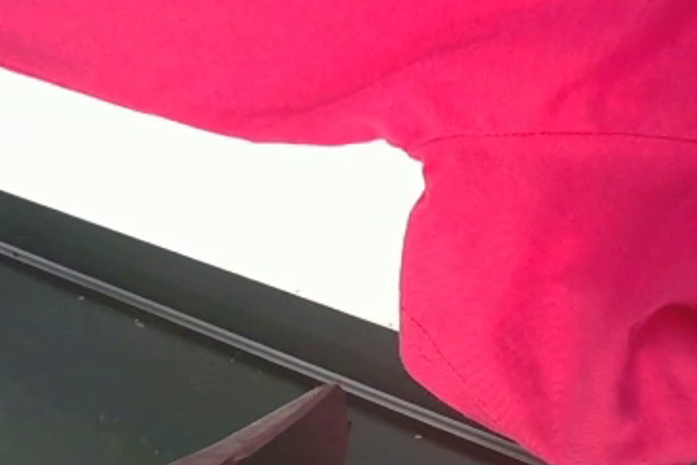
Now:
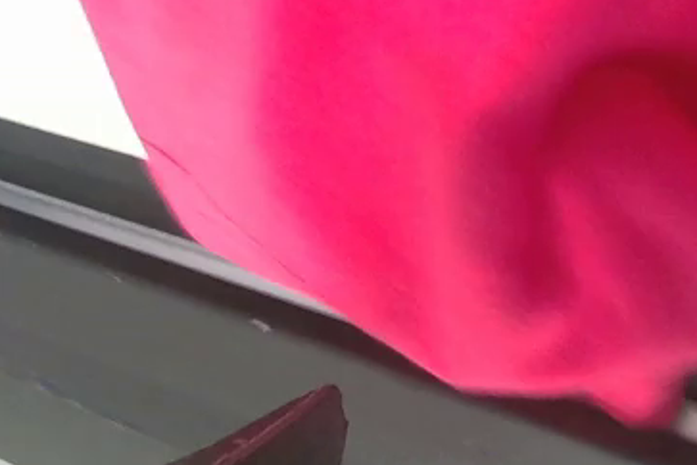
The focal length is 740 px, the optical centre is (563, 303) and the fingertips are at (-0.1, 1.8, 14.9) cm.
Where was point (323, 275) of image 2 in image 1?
[498, 398]
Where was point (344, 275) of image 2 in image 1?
[510, 398]
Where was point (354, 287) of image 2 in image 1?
[514, 405]
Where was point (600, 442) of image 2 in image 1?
out of view
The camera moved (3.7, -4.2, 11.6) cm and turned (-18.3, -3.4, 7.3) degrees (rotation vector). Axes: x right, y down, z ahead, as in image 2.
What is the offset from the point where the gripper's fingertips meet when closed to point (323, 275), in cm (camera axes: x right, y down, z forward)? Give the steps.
Match in image 1: (498, 398)
Lens distortion: small
Corrected for the turn = (498, 398) rotated by (18.3, 3.4, -7.3) degrees = (539, 165)
Shift in x = 539 - 323 = 216 px
Pixels from centre = 539 - 563 = -24 px
Depth = (focal length * move right - pixels from centre * move ahead) / shift = (740 * 3.7 - (-24) * 11.6) / 216 = (2738 - (-278.4)) / 216 = 3016.4 / 216 = 14.0 cm
Right of the camera = (x - centre x) * depth / focal length = (323 - 563) * 14.0 / 740 = -4.5 cm
Down from the camera = (y - centre y) * depth / focal length = (275 - 303) * 14.0 / 740 = -0.5 cm
From the fingertips = (right, down, depth) - fingertips = (-4.5, -0.5, 14.0) - (-0.1, 1.8, 14.9) = (-4.4, -2.3, -0.9) cm
If I closed now, would that point be between the fingertips? no
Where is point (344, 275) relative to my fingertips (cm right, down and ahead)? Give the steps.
Match in image 1: (510, 398)
Lens distortion: small
Corrected for the turn = (510, 398) rotated by (18.3, 3.4, -7.3) degrees = (551, 163)
Shift in x = 551 - 344 = 207 px
Pixels from centre = 551 - 563 = -12 px
Depth = (focal length * move right - pixels from centre * move ahead) / shift = (740 * 3.7 - (-12) * 11.6) / 207 = (2738 - (-139.2)) / 207 = 2877.2 / 207 = 13.9 cm
Right of the camera = (x - centre x) * depth / focal length = (344 - 563) * 13.9 / 740 = -4.1 cm
Down from the camera = (y - centre y) * depth / focal length = (275 - 303) * 13.9 / 740 = -0.5 cm
From the fingertips = (right, down, depth) - fingertips = (-4.1, -0.5, 13.9) - (-0.1, 1.8, 14.9) = (-4.0, -2.3, -1.0) cm
If I closed now, would that point be between the fingertips? no
